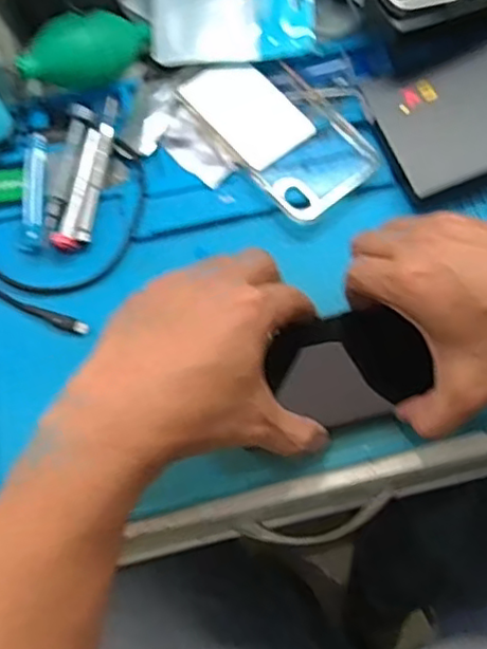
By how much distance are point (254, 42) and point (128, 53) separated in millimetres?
96

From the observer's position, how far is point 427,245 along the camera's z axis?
1.146ft

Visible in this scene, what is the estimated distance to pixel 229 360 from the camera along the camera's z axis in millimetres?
326

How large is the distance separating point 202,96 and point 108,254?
0.137m

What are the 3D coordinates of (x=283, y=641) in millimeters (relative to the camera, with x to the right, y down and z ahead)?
(38, 282, 593)

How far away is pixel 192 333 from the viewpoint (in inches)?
12.98

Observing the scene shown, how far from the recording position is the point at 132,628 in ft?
1.823

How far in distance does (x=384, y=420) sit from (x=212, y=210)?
0.190 m

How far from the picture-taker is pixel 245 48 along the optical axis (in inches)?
19.82

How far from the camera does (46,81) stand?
51.6 centimetres

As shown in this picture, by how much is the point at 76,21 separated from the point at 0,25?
0.180ft

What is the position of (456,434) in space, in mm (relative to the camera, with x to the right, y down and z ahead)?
(135, 69, 404)

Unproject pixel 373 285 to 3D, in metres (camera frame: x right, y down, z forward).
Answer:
(0.073, -0.021, 0.364)

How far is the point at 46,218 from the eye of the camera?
47.7 centimetres

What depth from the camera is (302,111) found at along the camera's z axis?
1.625ft

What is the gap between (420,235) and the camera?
35.8 cm

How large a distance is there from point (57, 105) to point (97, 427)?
298 millimetres
